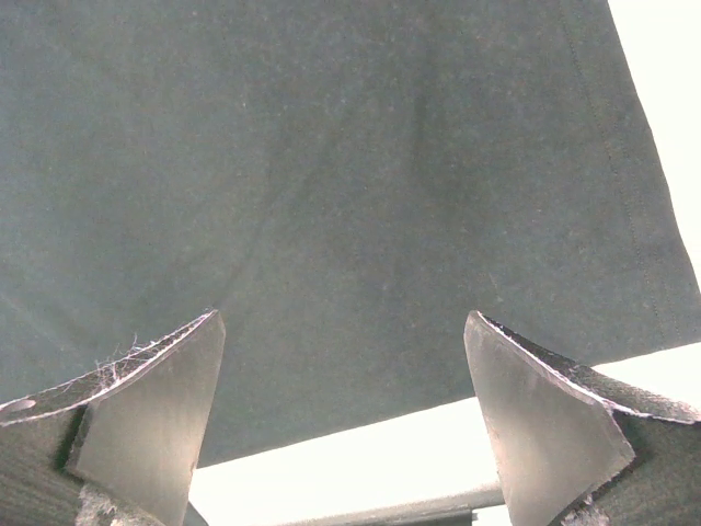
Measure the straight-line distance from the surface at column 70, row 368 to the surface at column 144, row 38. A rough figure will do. 294 mm
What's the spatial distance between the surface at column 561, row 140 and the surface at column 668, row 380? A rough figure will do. 150 mm
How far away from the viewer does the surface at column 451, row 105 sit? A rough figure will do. 243 mm
